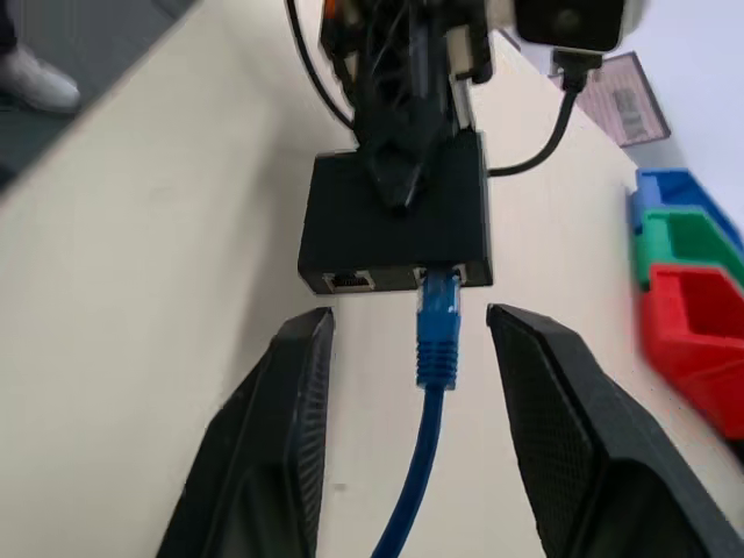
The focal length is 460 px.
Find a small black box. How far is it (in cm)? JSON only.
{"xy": [360, 247], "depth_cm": 13.0}
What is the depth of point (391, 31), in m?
0.137
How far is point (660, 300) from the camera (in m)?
0.446
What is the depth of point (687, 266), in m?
0.467
